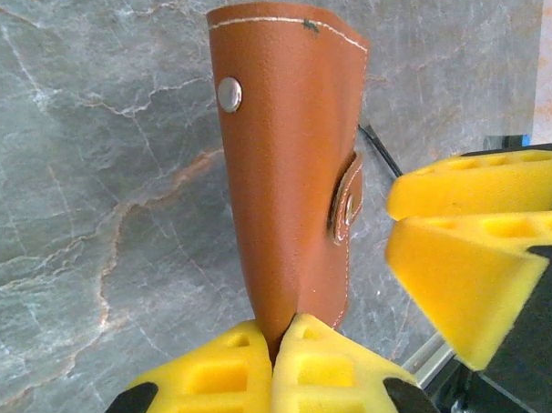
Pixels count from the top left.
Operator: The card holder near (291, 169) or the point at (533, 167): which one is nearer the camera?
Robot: The card holder near (291, 169) is in front.
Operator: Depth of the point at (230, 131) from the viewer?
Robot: I'd estimate 7 cm.
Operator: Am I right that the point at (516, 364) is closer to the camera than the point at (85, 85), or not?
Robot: yep
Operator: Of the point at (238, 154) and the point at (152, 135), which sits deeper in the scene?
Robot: The more distant is the point at (152, 135).
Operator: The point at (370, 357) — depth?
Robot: Around 7 cm.
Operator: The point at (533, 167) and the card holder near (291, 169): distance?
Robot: About 10 cm apart.
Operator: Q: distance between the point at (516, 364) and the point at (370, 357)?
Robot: Close to 4 cm.
